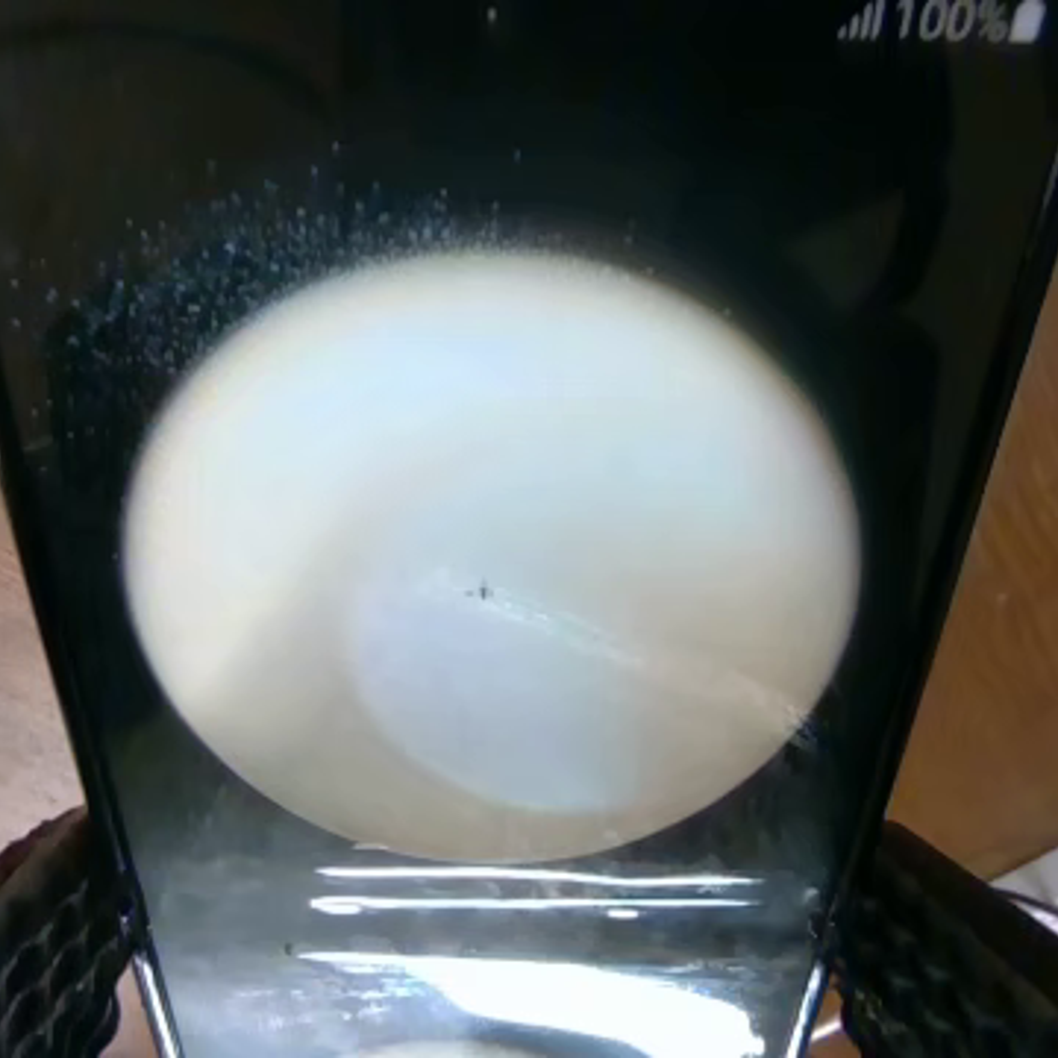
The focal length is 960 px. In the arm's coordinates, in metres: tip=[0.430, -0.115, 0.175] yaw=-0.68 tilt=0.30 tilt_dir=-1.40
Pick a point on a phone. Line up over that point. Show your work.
Phone: pixel (797, 163)
Where the gripper would land: (491, 868)
Offset right in the image ~ 0.020 m
Offset up in the image ~ 0.068 m
Image right, in the arm's axes = (cos(yaw), sin(yaw)) = (cos(-0.68), sin(-0.68)) = (0.778, -0.629)
Image up, in the arm's axes = (-sin(yaw), cos(yaw)) = (0.629, 0.778)
Move = offset right * image right + offset up * image up = 0.020 * (0.778, -0.629) + 0.068 * (0.629, 0.778) = (0.058, 0.040) m
New position = tip + move = (0.430, -0.115) + (0.058, 0.040) = (0.488, -0.075) m
Length of the move = sqrt(0.058**2 + 0.040**2) = 0.070 m
Lined up before the move (within 0.02 m)? 0.070 >= 0.02, so no
